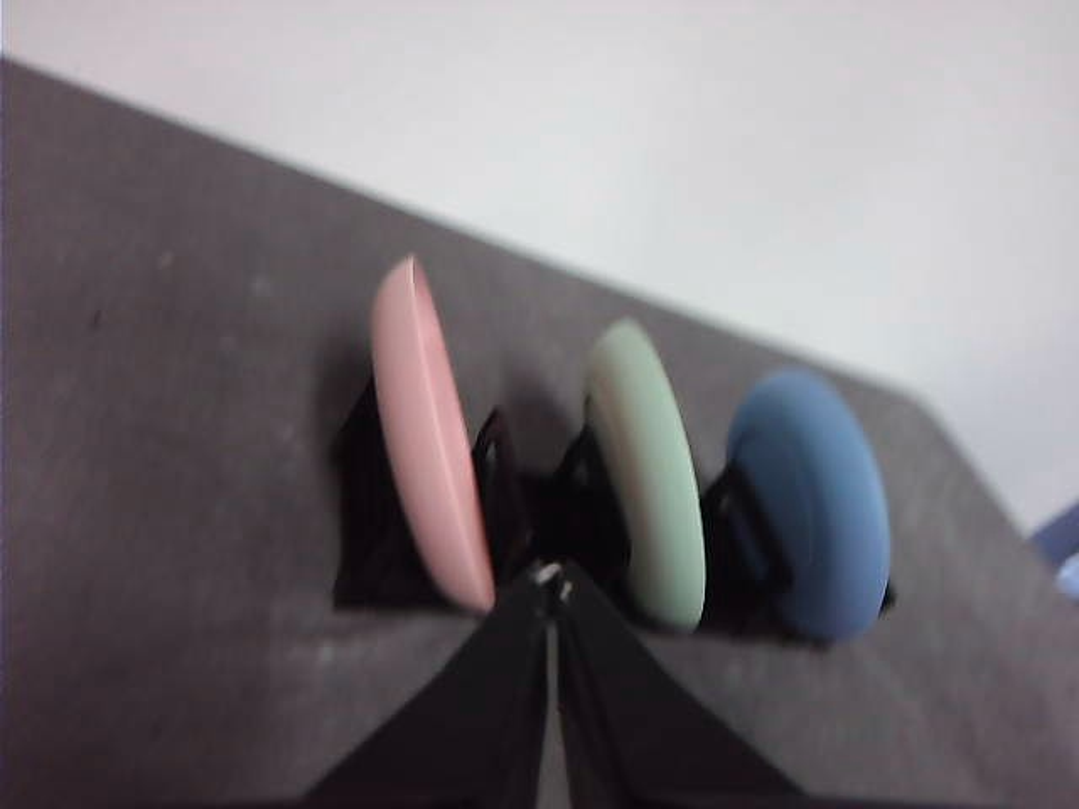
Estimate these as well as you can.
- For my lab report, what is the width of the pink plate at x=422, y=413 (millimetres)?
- About 39 millimetres across.
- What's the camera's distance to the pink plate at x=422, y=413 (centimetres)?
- It's about 33 centimetres away.
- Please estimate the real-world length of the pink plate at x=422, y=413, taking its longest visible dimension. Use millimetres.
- Around 167 millimetres long.
